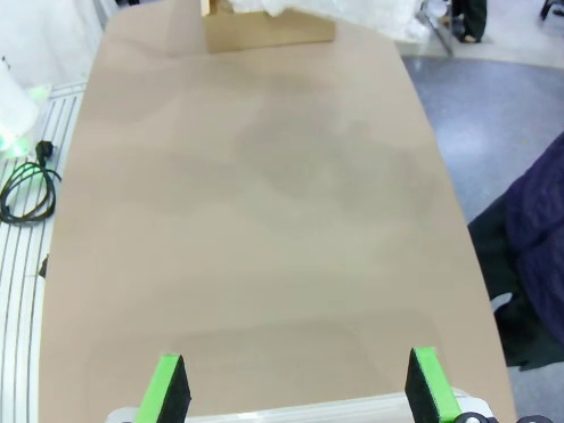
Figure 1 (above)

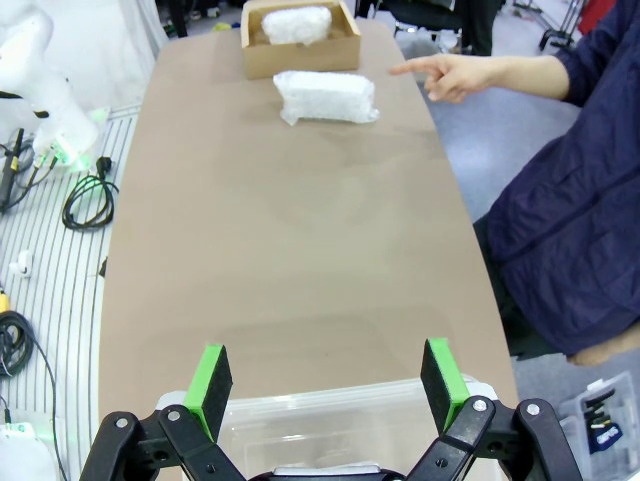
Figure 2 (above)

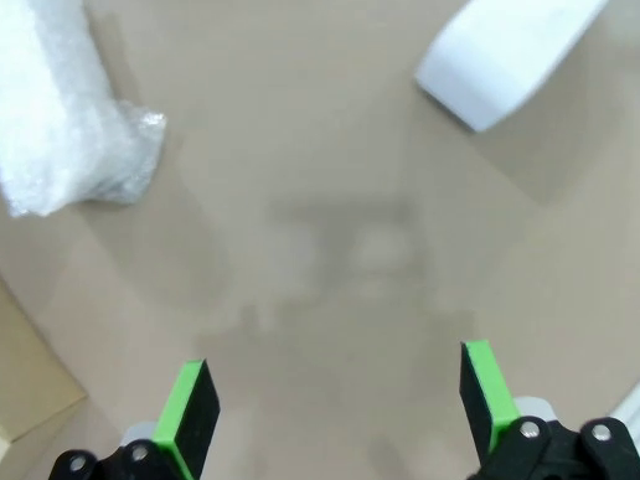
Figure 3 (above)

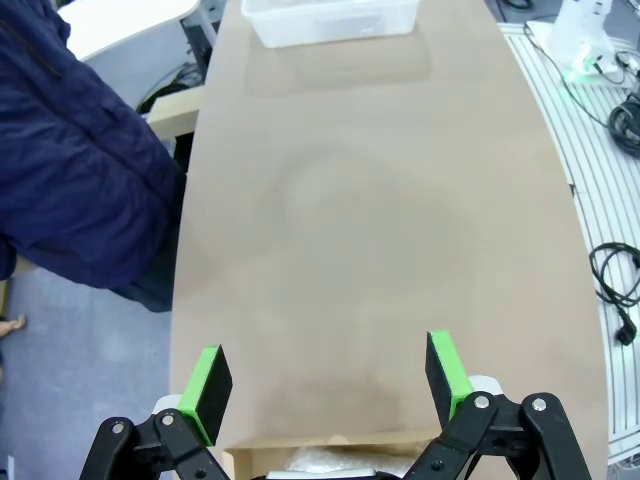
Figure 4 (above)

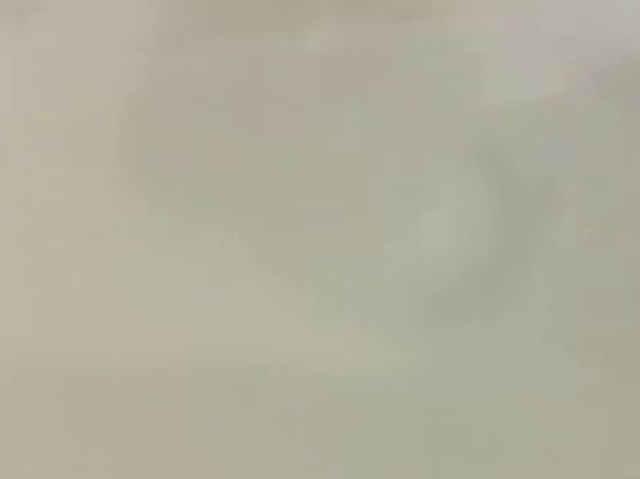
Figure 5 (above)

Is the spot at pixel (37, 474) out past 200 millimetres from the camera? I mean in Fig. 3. Yes
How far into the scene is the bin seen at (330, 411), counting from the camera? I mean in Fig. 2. 430 millimetres
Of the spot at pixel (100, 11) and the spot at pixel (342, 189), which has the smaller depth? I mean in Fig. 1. The spot at pixel (342, 189)
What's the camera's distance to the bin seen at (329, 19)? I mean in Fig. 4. 554 millimetres
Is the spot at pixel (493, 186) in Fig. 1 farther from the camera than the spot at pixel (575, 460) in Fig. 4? Yes
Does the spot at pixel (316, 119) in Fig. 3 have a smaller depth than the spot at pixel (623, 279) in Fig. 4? Yes
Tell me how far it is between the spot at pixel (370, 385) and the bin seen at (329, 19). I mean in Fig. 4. 585 millimetres
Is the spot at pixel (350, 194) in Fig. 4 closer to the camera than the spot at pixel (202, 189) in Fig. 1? Yes
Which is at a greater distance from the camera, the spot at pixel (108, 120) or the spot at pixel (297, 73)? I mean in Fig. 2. The spot at pixel (108, 120)
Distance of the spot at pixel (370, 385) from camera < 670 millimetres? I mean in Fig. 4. Yes
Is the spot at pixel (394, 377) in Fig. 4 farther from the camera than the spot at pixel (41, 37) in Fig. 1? No
